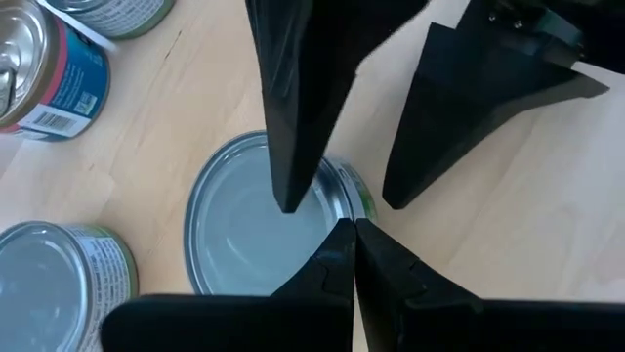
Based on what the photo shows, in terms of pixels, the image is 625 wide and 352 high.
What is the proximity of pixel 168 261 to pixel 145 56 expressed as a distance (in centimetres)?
13.5

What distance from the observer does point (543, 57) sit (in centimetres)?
11.1

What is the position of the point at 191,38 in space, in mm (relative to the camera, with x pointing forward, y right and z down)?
(202, -79, -90)

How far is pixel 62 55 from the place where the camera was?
18.2 cm

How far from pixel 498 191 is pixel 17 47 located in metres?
0.269

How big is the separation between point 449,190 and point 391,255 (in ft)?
0.289

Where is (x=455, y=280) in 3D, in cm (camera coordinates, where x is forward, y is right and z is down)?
(14.4, 6.4, 4.6)

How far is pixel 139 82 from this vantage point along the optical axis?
0.207m

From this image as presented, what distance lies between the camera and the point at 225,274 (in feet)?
0.428

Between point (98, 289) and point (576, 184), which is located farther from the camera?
point (98, 289)

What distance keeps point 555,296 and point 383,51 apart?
14.0 centimetres

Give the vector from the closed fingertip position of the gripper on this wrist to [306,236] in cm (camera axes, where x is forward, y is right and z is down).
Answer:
(1.0, -1.4, 0.2)

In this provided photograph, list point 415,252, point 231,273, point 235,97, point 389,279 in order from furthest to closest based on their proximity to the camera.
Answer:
point 235,97 → point 415,252 → point 231,273 → point 389,279

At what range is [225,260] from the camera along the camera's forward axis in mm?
131

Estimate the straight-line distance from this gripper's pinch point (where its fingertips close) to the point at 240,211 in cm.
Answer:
4.6

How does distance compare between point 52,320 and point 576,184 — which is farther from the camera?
point 52,320

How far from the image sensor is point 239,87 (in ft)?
0.614

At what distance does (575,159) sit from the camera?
139mm

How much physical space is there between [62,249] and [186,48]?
136 mm

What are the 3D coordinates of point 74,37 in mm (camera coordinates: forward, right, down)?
(192, -148, -87)

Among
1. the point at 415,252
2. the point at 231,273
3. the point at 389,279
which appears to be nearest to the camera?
the point at 389,279

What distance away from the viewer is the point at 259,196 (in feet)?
0.420

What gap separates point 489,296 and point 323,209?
0.288ft

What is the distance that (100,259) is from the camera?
16.7 centimetres

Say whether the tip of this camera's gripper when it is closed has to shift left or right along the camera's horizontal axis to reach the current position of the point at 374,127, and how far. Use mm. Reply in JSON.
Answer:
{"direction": "right", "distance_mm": 20}

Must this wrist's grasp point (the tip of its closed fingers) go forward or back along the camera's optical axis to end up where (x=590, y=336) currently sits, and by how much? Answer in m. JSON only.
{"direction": "back", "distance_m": 0.075}
